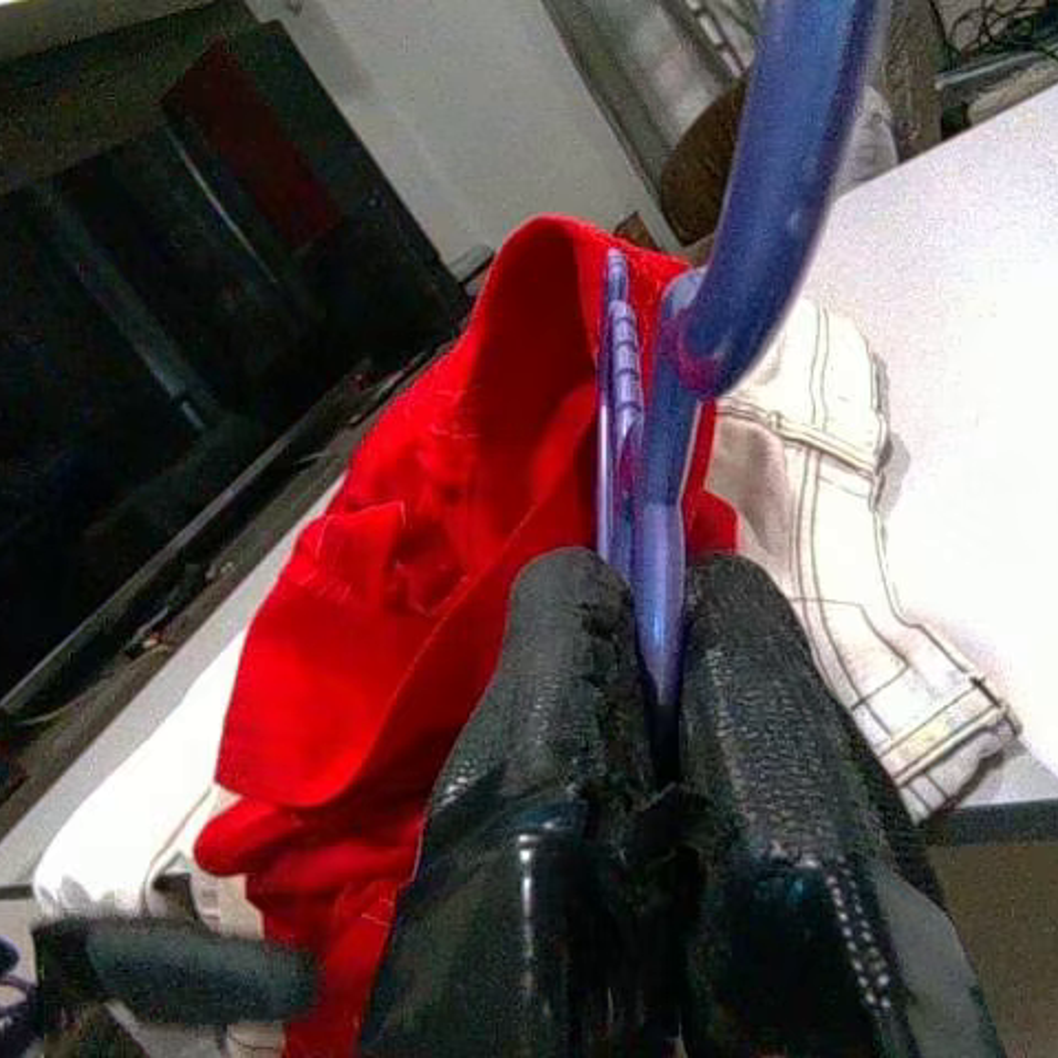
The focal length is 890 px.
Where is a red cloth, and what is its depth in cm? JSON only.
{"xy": [380, 627], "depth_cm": 30.5}
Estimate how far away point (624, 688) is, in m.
0.071
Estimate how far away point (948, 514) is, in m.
0.341
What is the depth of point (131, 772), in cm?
62.4
